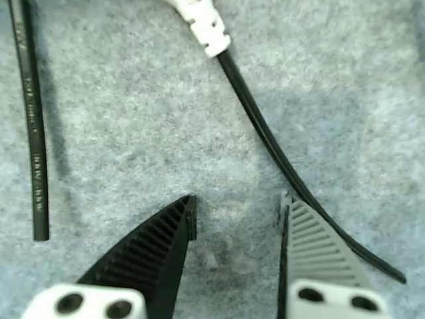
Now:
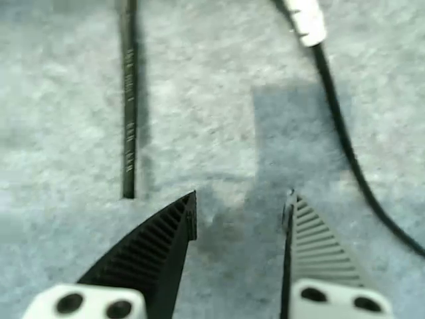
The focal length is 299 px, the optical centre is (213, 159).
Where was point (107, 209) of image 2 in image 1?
[36, 251]
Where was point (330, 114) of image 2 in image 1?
[254, 128]
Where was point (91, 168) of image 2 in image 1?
[11, 207]
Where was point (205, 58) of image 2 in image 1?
[114, 80]
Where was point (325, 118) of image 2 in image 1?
[250, 133]
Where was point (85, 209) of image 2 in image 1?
[14, 252]
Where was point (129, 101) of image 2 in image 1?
[34, 132]
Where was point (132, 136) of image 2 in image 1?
[39, 171]
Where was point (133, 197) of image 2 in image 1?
[48, 237]
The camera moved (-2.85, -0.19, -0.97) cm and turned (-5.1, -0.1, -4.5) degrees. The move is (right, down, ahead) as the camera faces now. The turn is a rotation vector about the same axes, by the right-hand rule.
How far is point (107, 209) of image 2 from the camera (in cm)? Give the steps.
Match in image 1: (36, 251)
Lens distortion: small
Without the rotation = (36, 251) rotated by (5.1, 0.1, 4.5) degrees = (35, 209)
Parallax in x = 35 - 107 = -72 px
Pixels from centre = 35 - 213 = -178 px
Depth = (focal length × move right - pixels from centre × move ahead) / parallax = (299 × (-2.85) - (-178) × (-0.97)) / (-72) = (-852.15 - 172.66) / (-72) = -1024.81 / (-72) = 14.2 cm
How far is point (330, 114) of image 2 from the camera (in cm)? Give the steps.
Match in image 1: (254, 128)
Lens distortion: small
Without the rotation = (254, 128) rotated by (5.1, 0.1, 4.5) degrees = (258, 104)
Parallax in x = 258 - 330 = -72 px
Pixels from centre = 258 - 213 = 45 px
Depth = (focal length × move right - pixels from centre × move ahead) / parallax = (299 × (-2.85) - 45 × (-0.97)) / (-72) = (-852.15 - (-43.65)) / (-72) = -808.5 / (-72) = 11.2 cm
